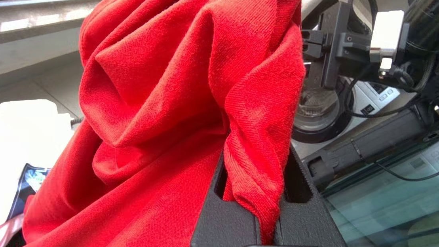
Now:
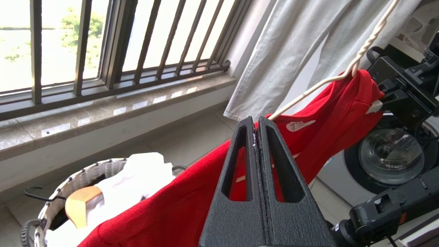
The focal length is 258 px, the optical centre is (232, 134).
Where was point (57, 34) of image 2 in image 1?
out of view
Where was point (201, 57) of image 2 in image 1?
out of view
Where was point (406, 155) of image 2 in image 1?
[322, 102]
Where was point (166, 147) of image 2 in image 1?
[64, 86]
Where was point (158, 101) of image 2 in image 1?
[45, 23]
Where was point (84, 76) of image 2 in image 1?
out of view
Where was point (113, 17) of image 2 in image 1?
out of view
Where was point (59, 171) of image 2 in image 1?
out of view
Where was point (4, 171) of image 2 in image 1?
out of view
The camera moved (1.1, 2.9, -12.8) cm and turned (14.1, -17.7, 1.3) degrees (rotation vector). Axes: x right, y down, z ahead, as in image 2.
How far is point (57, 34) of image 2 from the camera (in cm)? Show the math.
Match in image 1: out of view, so can't triangulate
Depth ≈ 75.6 cm
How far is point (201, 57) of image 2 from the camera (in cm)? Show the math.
Match in image 1: out of view, so can't triangulate
Depth ≈ 138.9 cm
